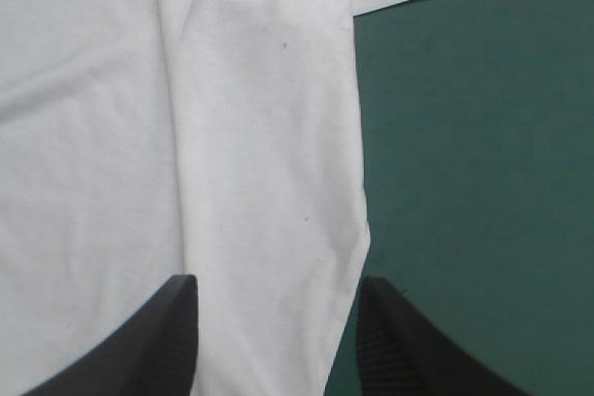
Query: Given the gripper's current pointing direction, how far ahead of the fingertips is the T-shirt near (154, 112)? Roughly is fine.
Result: Roughly 0.22 metres
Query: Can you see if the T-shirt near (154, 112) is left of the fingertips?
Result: Yes
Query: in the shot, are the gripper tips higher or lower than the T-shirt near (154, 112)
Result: Lower
